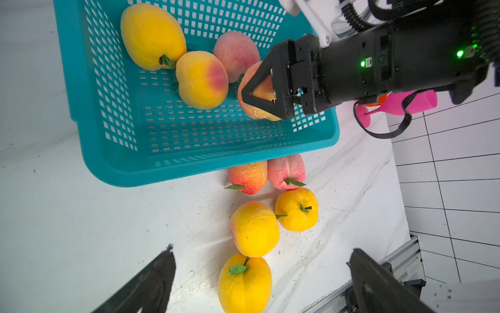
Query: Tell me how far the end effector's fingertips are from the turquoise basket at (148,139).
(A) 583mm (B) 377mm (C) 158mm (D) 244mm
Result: D
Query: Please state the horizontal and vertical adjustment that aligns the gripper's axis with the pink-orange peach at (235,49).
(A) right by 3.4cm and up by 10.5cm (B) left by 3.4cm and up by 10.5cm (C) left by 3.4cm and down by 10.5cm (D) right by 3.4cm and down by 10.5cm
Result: B
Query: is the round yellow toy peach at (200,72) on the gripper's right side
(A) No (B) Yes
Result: A
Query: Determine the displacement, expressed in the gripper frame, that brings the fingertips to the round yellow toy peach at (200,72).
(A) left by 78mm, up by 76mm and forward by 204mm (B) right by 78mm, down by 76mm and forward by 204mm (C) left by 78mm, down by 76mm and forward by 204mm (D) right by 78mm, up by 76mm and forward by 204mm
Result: A
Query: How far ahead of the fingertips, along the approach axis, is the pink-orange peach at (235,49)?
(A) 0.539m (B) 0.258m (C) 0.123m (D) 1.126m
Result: B
